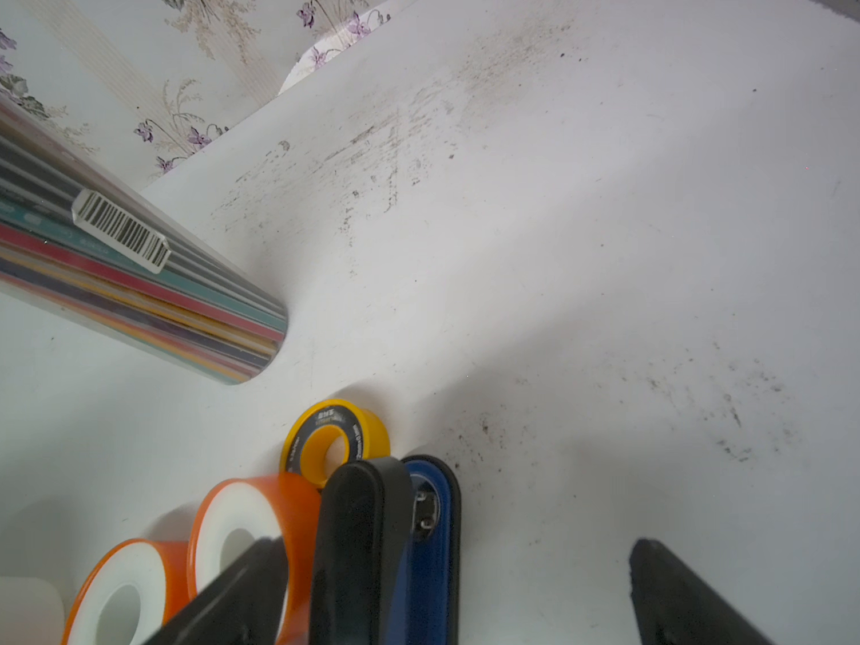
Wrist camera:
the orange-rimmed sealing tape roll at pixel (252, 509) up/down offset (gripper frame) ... Down 0.051 m.
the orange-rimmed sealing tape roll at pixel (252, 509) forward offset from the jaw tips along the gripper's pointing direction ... 0.058 m.
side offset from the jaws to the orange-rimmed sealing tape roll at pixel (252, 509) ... Left 0.088 m.
